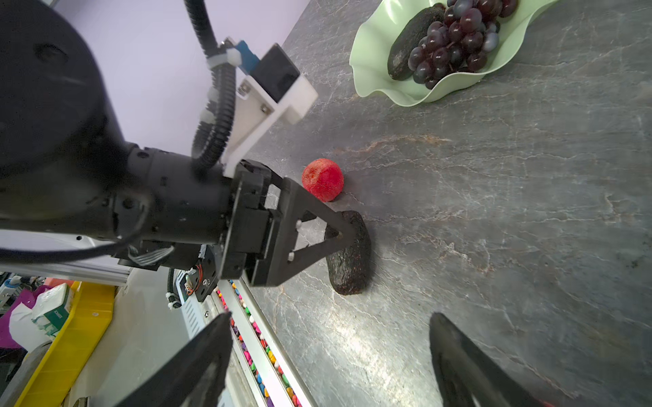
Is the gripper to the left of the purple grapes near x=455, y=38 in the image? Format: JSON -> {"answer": true}
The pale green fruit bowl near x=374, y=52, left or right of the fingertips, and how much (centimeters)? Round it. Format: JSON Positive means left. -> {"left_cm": -7}
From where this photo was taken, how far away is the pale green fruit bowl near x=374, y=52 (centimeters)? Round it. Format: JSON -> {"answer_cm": 33}
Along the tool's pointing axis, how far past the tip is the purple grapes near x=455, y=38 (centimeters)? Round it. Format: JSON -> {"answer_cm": 22}
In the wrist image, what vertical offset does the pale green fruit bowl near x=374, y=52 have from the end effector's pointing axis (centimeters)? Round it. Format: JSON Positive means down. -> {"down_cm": -11}
